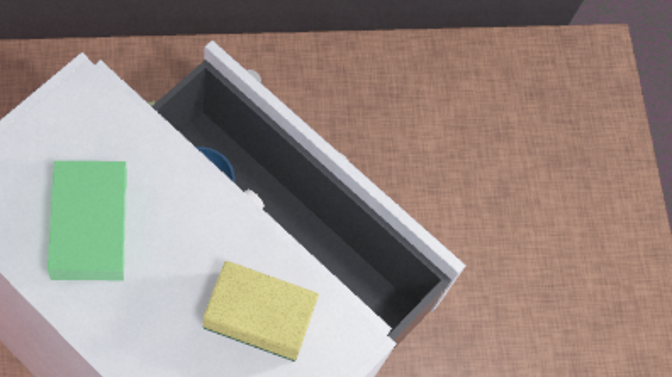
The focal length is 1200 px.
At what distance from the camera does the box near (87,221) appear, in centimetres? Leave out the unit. 107.1
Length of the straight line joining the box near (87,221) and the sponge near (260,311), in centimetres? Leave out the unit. 17.7
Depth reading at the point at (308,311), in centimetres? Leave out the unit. 106.0
